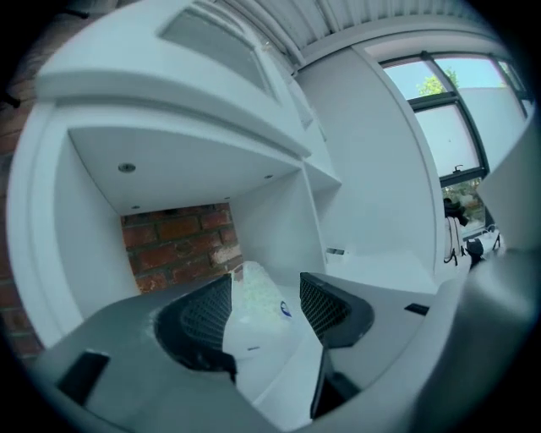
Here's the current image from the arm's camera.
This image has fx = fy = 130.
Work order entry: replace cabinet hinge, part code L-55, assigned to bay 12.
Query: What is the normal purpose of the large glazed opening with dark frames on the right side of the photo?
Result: A window is normally used to let daylight into a room and to allow a view outside.
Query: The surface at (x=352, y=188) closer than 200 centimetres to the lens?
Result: Yes
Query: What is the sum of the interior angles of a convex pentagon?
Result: The interior angles of a convex pentagon add up to 540 degrees.
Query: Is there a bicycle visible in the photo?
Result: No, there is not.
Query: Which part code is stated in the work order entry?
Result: L-55
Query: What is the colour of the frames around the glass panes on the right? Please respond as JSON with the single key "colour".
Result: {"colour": "black"}
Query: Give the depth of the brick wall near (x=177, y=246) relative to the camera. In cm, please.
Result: It's 29.1 centimetres away.
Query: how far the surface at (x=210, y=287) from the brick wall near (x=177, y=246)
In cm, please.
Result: approx 30.7 centimetres
